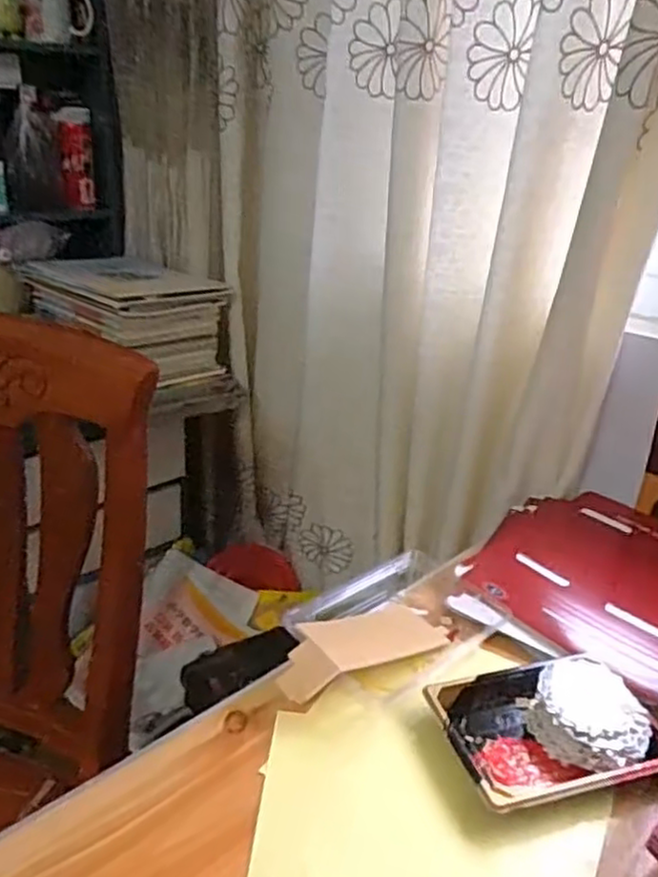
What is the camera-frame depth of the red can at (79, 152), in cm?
119.9
